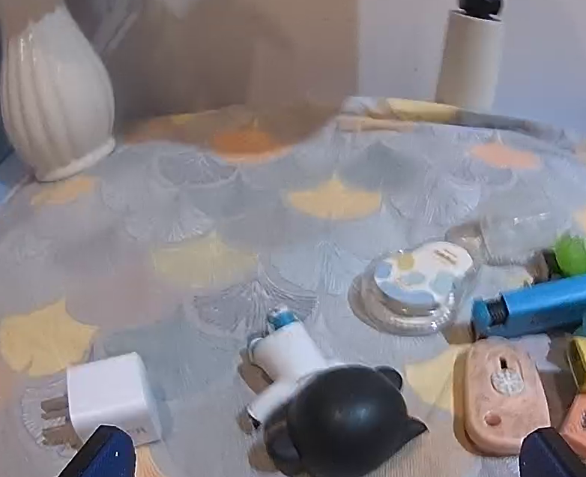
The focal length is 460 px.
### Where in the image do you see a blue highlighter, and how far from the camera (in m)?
[554, 301], 0.169 m

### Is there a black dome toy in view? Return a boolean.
true

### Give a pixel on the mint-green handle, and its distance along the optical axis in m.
I don't see the mint-green handle anywhere in the frame.

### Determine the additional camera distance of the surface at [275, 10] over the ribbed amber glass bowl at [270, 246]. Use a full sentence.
I can't spot any ribbed amber glass bowl.

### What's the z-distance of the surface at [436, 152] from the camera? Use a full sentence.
From the lens, the surface at [436, 152] is about 0.303 m away.

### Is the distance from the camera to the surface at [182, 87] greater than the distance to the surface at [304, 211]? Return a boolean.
true

